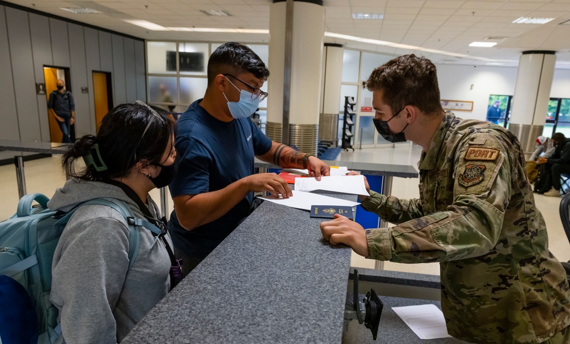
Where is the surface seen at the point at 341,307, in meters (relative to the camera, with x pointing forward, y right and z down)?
(0.63, 0.10, 0.24)

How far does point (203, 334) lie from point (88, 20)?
34.5 feet

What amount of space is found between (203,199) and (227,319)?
0.68 metres

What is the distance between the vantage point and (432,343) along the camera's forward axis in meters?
1.18

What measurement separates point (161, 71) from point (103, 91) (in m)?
2.17

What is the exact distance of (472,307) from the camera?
1.07 m

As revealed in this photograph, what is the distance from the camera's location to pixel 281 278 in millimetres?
720

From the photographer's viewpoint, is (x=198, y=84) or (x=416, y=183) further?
(x=198, y=84)

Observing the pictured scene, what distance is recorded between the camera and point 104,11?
7848 millimetres

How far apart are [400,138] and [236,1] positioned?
5964 mm

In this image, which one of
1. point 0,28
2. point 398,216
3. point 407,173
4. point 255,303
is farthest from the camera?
point 0,28

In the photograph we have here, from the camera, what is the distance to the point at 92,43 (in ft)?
32.1

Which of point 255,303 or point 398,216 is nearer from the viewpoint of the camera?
point 255,303

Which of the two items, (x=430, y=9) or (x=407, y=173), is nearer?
(x=407, y=173)

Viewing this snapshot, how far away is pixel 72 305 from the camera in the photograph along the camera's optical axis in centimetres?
83

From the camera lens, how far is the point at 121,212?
0.94 meters

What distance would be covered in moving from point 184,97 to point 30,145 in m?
8.96

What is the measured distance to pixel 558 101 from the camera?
14516 mm

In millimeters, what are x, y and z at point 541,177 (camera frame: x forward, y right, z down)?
(6809, 4812, 112)

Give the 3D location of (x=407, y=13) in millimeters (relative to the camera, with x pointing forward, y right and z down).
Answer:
(6660, 2241, -2900)

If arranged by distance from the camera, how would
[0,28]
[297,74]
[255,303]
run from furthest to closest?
[0,28] > [297,74] > [255,303]

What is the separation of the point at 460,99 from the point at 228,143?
15.9 metres

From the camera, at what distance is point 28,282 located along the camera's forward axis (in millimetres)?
871
